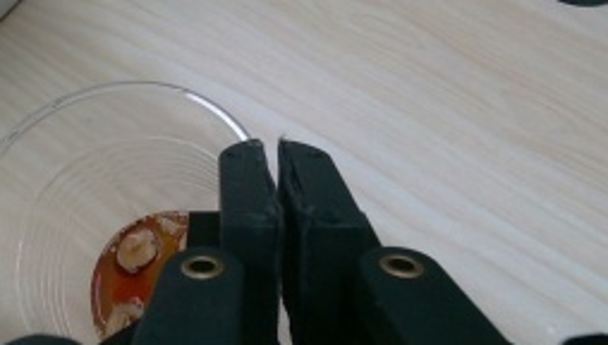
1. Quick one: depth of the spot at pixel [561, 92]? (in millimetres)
approximately 236 millimetres
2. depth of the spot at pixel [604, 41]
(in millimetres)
approximately 249 millimetres
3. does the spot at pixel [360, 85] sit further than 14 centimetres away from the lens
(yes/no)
yes
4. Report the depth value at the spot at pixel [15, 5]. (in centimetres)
approximately 24.4 centimetres
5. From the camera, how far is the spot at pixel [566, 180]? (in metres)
approximately 0.219 metres
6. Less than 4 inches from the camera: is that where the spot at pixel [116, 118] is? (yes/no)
no
